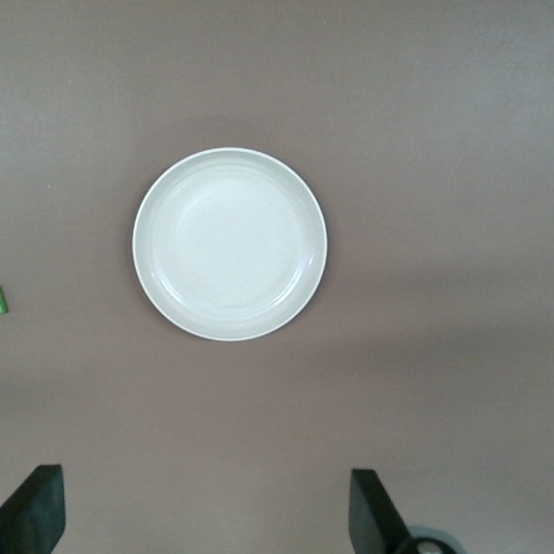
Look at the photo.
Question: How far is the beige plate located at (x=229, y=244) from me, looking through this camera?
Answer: around 51.7 centimeters

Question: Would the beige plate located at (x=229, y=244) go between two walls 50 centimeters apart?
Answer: yes

